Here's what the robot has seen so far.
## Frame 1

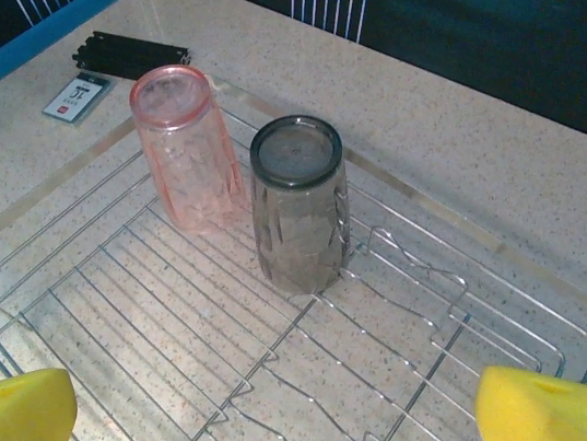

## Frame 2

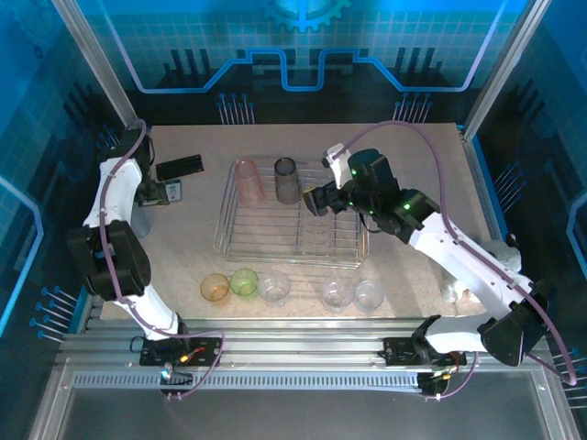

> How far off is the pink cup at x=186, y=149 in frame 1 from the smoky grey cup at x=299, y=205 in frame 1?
Roughly 102 millimetres.
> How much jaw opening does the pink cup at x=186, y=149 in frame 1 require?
Maybe 69 millimetres.
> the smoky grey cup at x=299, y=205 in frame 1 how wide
Approximately 68 millimetres.
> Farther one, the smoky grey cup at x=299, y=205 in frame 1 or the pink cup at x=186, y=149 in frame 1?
The farther one is the pink cup.
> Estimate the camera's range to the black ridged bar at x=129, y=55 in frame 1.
Estimated at 573 millimetres.
